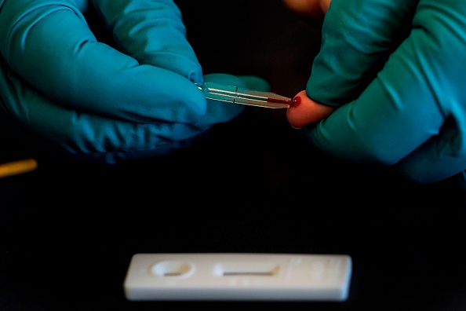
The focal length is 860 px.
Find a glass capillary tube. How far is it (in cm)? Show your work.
Location: (243, 96)
Edge pixels: (195, 84), (291, 103)
Apparent size = √((291 − 195)² + (103 − 84)²) = 98 px
Actual size ≈ 3.1 cm
Depth = focal length × actual size ÷ apparent size = 860 × 3.1 ÷ 98 = 27.2 cm
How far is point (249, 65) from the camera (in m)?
0.321
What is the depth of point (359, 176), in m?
0.277
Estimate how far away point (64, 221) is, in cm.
26.9
